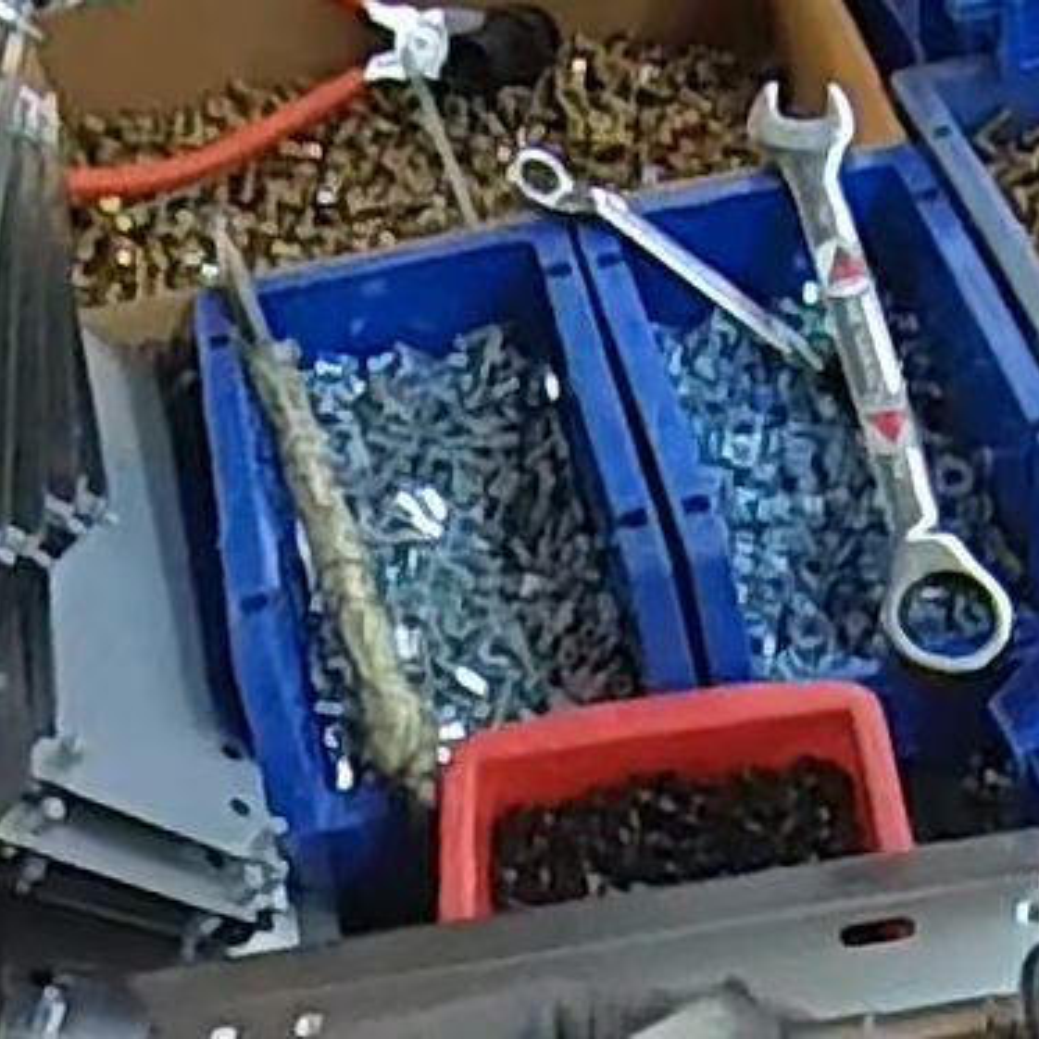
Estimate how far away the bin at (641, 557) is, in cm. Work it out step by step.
Edges: (231, 296), (406, 896)
True size ≈ 15.9 cm
Size in pixels = √((406 - 231)² + (896 - 296)²) = 625 px
Focal length ≈ 1870 px
Distance = focal length · true size / size in pixels = 1870 · 15.9 / 625 = 47.6 cm
